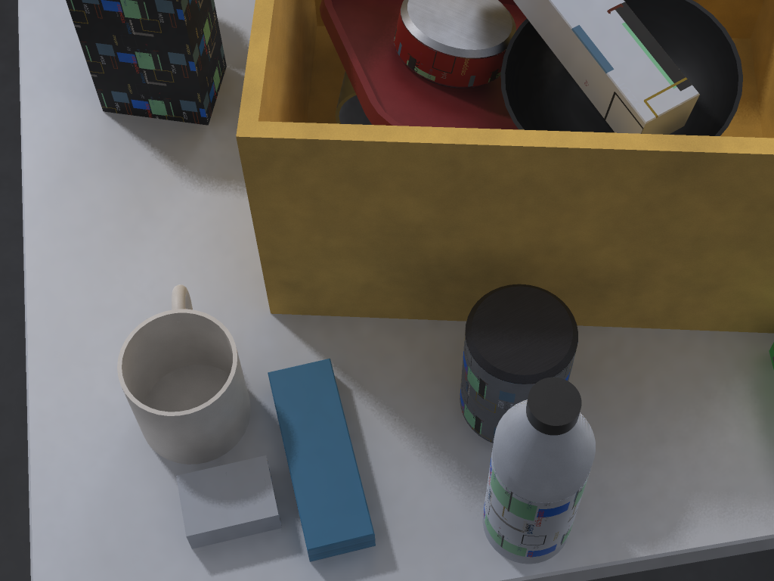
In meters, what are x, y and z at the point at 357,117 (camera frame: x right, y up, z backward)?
(-0.024, 0.142, -1.022)

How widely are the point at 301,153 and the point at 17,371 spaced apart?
1.307 m

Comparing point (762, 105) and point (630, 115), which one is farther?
point (762, 105)

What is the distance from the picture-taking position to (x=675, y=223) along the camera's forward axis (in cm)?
81.5

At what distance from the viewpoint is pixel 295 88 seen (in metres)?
0.952

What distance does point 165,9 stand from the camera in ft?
3.032

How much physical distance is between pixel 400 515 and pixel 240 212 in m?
0.284

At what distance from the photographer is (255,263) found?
97.2 cm

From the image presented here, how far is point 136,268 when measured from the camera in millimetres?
971

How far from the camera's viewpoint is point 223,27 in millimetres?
1095

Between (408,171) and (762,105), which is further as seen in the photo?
(762,105)

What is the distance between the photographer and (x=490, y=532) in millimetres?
839

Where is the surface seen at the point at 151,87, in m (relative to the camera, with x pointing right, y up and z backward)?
(-0.191, 0.164, -1.009)

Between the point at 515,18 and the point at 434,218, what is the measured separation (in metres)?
0.250

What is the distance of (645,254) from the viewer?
2.785 ft

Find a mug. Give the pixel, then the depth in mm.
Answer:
[183,379], 917 mm

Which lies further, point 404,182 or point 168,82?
point 168,82

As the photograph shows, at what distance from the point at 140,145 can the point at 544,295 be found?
1.280 feet
